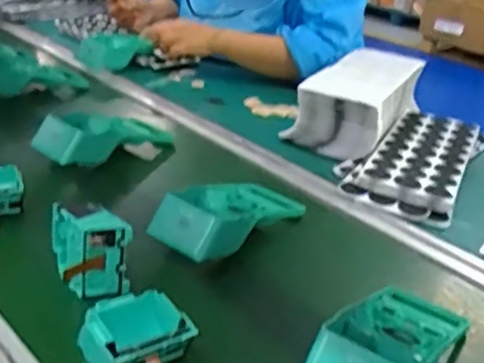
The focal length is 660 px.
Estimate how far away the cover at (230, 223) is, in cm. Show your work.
Opposite edges: (147, 232), (305, 207)
True size ≈ 17.3 cm
Size in the image = √((305 - 147)² + (232 - 207)²) = 160 px
Depth = focal length · true size / size in the image = 660 · 17.3 / 160 = 71.4 cm
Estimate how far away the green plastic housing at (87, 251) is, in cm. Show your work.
Opposite edges: (91, 203), (91, 300)
True size ≈ 9.0 cm
Size in the image = 300 - 203 = 97 px
Depth = focal length · true size / size in the image = 660 · 9.0 / 97 = 61.2 cm
